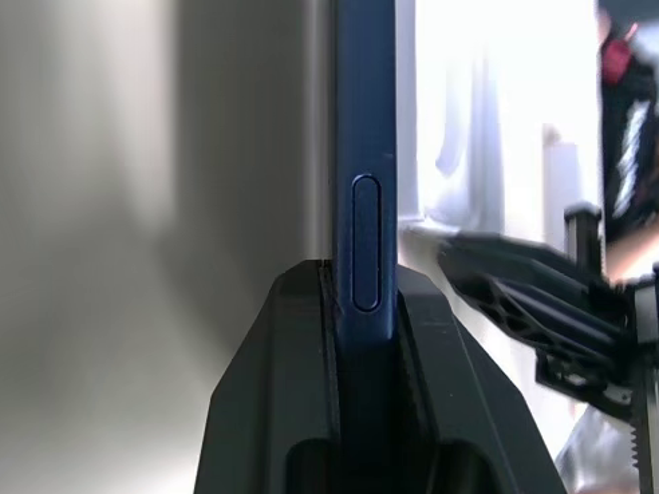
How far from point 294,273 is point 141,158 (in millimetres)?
38

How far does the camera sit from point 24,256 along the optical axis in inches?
3.17

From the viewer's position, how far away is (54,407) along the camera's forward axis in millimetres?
85

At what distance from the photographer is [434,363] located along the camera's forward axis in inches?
2.65

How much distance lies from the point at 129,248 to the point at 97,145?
0.020 m

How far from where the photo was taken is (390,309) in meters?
0.072

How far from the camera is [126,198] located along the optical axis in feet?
0.315

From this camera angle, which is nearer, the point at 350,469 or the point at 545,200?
the point at 350,469

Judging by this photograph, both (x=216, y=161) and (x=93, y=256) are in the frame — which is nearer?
(x=93, y=256)

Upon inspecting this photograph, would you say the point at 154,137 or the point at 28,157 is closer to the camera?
the point at 28,157

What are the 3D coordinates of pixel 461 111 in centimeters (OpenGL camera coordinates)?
(6.2, 6.4, -25.1)

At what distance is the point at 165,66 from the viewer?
0.339ft

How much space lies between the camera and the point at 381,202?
72 millimetres

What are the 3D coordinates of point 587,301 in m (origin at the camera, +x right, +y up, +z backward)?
(0.086, -0.018, -0.180)

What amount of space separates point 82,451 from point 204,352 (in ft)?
0.100

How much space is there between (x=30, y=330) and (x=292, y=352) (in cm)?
4.5

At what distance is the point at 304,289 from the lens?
83 mm
